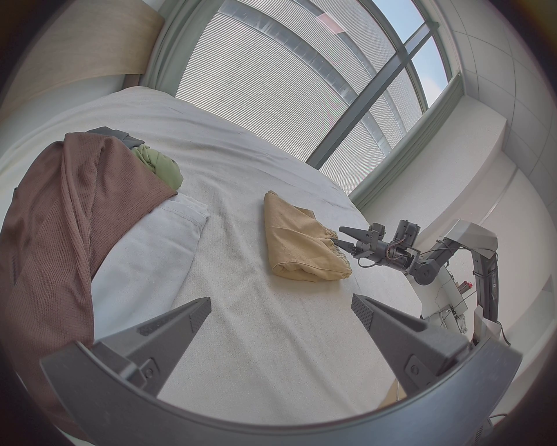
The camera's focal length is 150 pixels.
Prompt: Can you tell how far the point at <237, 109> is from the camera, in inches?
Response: 37.5 in.

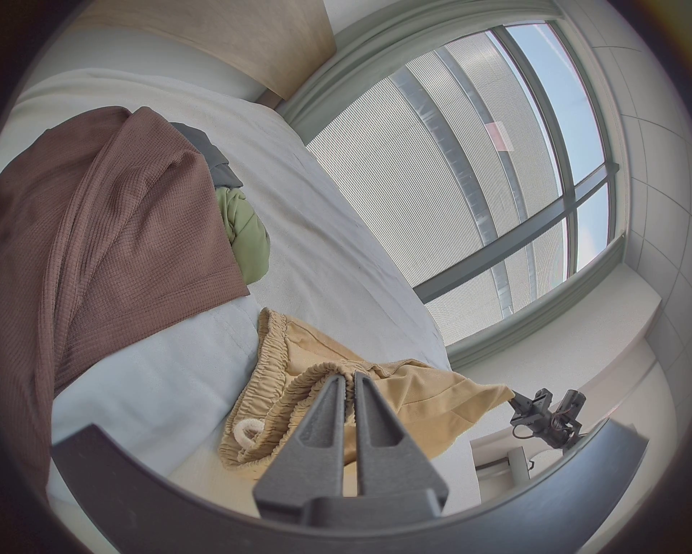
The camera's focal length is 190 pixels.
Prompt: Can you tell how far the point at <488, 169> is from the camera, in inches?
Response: 37.3 in.

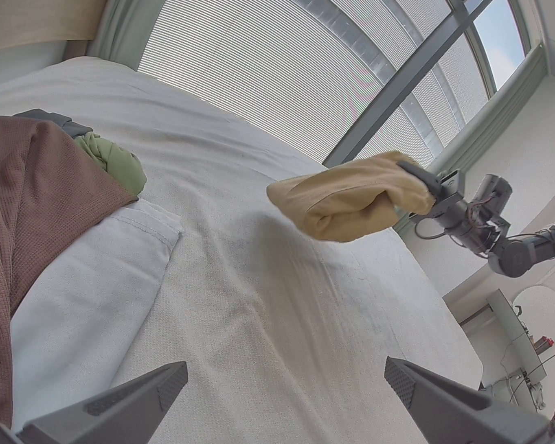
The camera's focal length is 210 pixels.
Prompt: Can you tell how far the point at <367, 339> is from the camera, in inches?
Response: 12.5 in.

